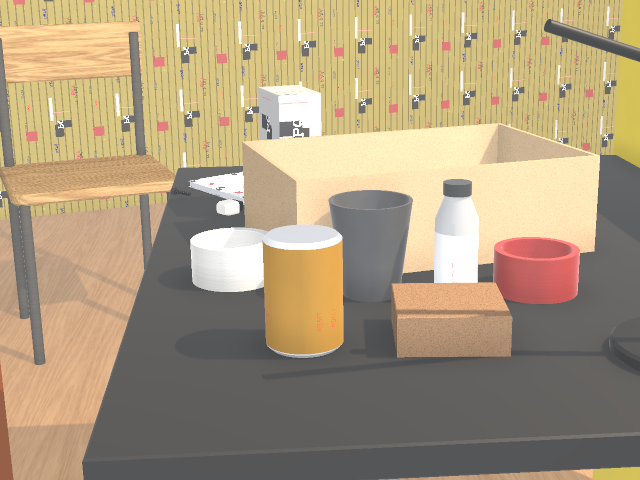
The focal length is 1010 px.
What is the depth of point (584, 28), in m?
4.933
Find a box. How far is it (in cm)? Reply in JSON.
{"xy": [450, 320], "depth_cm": 91.6}
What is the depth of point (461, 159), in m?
1.440
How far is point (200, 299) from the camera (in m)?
1.094
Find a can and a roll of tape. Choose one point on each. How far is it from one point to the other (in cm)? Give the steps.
Can: at (303, 290), depth ≈ 90.9 cm
Roll of tape: at (535, 272), depth ≈ 105.3 cm
Offset across the image ≈ 24.0 cm
Depth offset = 105.3 − 90.9 = 14.4 cm
Straight-line distance = √(offset across the image² + depth offset²) = √(24.0² + 14.4²) = 28.0 cm
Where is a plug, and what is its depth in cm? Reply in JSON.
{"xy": [229, 207], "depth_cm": 143.6}
